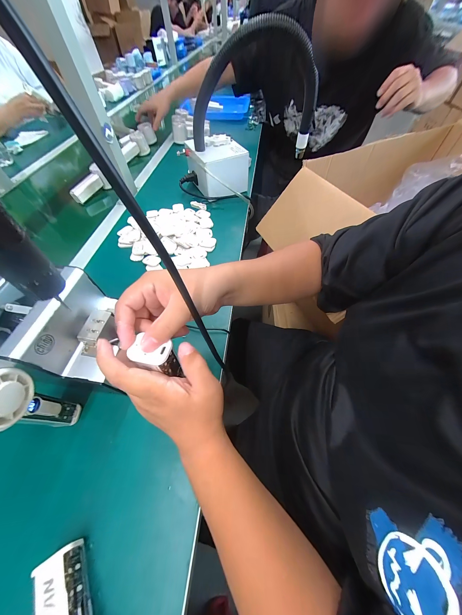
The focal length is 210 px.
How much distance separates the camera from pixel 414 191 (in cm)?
58.8

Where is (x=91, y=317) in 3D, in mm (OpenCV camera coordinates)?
(-183, 13, 270)

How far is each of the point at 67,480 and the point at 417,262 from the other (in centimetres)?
50.6

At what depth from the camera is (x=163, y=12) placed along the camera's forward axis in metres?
1.512

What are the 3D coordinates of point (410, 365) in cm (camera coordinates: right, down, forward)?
(15.7, 5.1, 18.0)

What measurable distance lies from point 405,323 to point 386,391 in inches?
2.65

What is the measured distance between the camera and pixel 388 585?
135 mm

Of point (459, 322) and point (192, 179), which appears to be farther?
point (192, 179)

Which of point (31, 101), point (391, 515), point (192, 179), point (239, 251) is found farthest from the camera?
point (31, 101)

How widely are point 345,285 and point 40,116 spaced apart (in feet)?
4.539

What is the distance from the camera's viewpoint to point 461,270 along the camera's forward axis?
165mm

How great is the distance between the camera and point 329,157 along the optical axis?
0.497 m

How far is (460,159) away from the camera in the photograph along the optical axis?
53.6cm

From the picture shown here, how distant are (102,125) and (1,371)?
0.554 metres

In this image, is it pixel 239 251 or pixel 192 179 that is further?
pixel 192 179

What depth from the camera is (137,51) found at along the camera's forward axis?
1.383 meters

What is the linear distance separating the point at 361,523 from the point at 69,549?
0.950 ft

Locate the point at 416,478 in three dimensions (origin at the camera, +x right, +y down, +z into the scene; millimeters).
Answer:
(130, 120, 144)

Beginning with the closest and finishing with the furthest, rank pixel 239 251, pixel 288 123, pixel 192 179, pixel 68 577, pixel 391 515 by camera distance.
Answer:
pixel 391 515 < pixel 68 577 < pixel 239 251 < pixel 192 179 < pixel 288 123

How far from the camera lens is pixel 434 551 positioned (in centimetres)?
12.5

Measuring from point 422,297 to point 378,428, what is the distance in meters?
0.126

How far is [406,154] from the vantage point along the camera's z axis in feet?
1.845

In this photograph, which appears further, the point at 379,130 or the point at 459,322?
the point at 379,130
